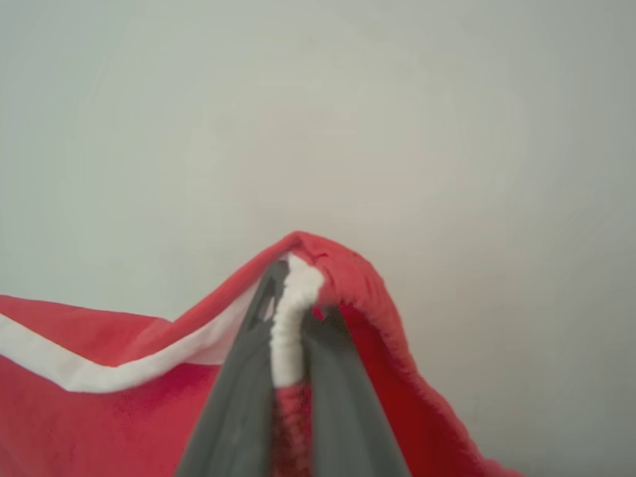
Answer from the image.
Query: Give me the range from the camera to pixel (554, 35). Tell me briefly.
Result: Along the camera's viewing axis, pixel (554, 35) is 23cm out.
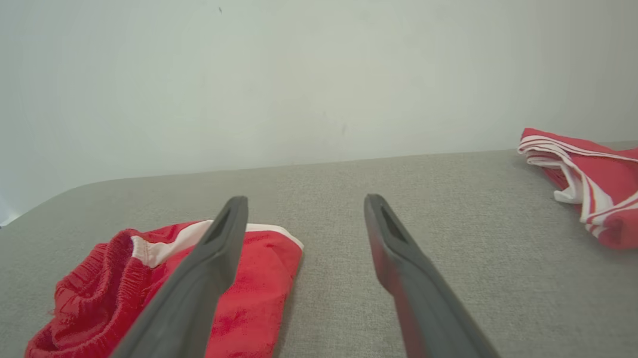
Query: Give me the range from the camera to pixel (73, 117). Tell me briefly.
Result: Along the camera's viewing axis, pixel (73, 117) is 70cm out.
